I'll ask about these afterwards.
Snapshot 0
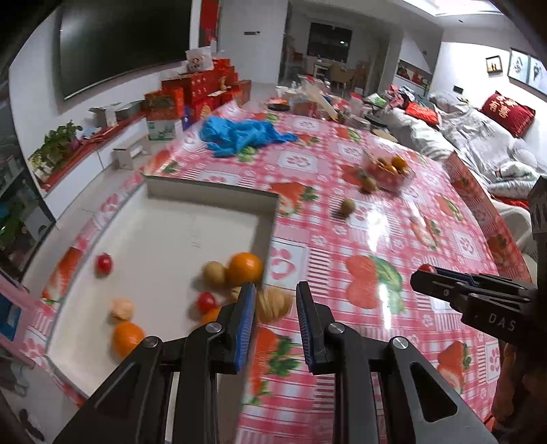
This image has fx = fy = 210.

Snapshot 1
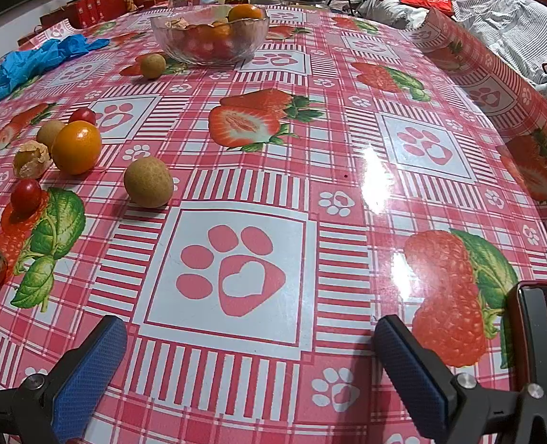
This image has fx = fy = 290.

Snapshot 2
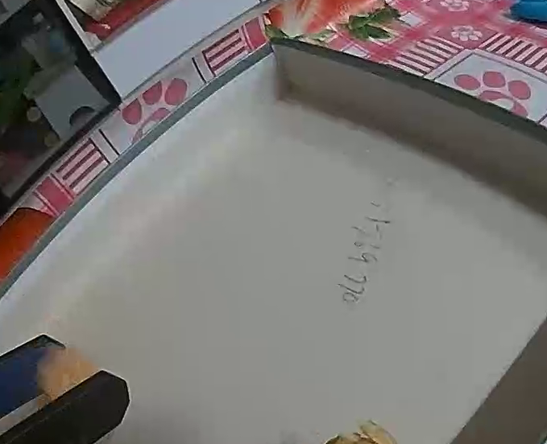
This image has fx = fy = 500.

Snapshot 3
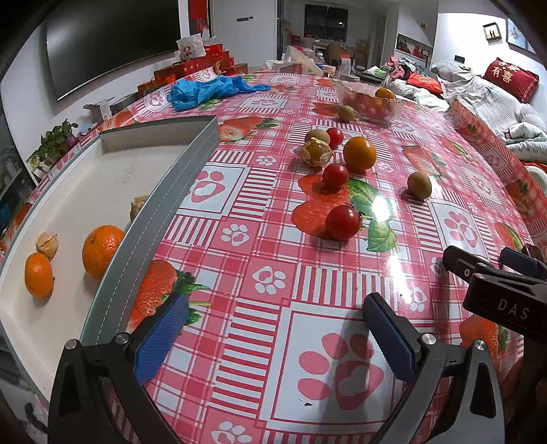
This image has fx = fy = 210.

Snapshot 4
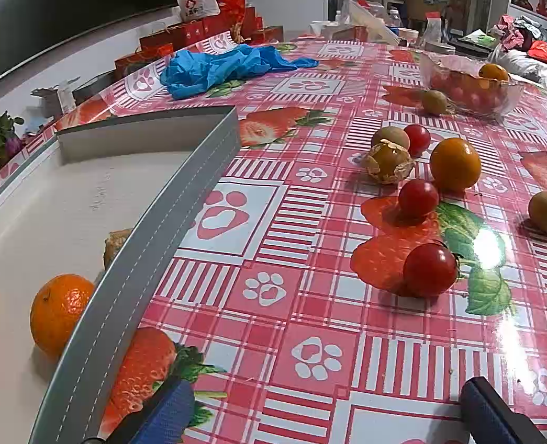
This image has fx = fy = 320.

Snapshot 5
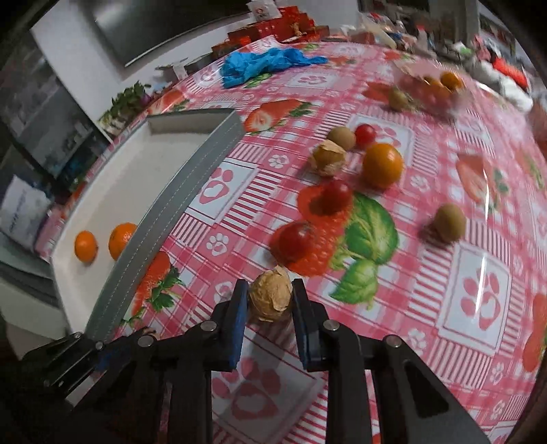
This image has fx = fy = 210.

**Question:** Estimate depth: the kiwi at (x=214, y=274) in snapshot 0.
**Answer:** It's 194 millimeters away.

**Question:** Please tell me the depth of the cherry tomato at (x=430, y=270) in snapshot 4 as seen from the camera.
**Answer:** I'd say 119 millimeters.

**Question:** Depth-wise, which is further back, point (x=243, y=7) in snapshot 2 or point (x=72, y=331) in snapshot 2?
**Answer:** It would be point (x=243, y=7) in snapshot 2.

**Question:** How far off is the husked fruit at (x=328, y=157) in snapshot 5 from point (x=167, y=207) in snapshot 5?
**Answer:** Straight line: 138 millimeters.

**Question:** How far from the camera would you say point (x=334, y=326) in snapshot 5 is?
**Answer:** It's roughly 77 millimeters from the lens.

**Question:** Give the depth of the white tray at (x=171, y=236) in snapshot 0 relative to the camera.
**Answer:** Looks like 244 millimeters.

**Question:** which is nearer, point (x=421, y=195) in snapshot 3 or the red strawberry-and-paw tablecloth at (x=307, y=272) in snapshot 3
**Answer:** The red strawberry-and-paw tablecloth at (x=307, y=272) in snapshot 3 is closer.

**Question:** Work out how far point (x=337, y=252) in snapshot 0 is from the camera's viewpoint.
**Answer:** 260 millimeters.

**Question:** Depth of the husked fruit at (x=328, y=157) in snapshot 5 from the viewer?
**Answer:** Estimated at 148 millimeters.

